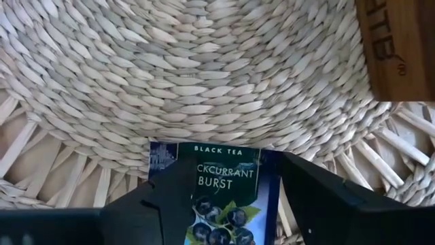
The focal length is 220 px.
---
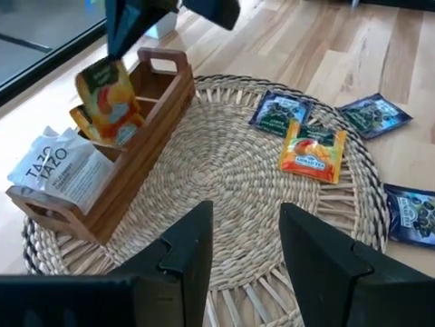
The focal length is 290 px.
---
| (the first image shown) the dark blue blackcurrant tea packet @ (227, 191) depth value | 99 mm |
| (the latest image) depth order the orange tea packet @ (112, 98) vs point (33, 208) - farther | the orange tea packet @ (112, 98) |
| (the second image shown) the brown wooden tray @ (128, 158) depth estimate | 298 mm |
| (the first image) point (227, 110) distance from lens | 100 mm |
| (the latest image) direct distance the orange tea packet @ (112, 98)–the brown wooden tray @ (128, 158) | 70 mm |
